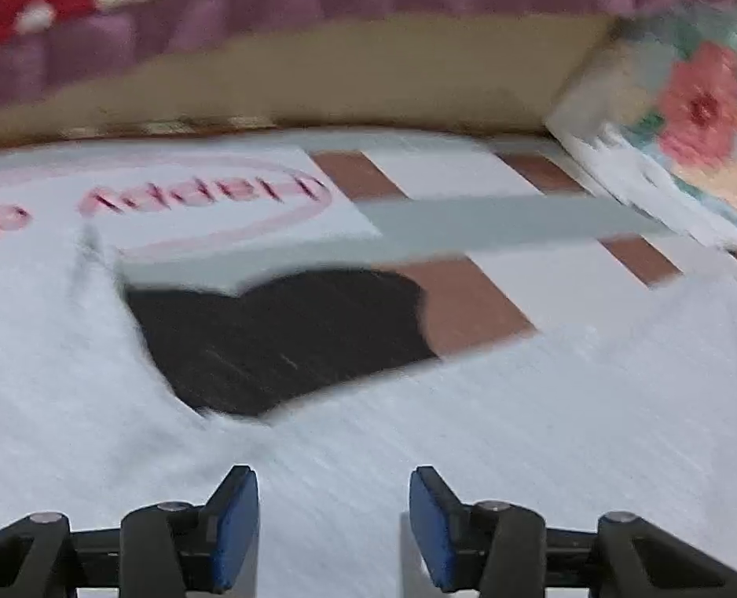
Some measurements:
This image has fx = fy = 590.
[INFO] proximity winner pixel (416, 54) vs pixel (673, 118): pixel (416, 54)
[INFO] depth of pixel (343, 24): 15.6 in
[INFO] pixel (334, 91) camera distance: 17.0 in
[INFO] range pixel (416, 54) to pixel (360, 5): 2.7 in
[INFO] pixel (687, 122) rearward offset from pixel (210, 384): 13.1 in
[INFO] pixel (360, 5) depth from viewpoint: 15.3 in
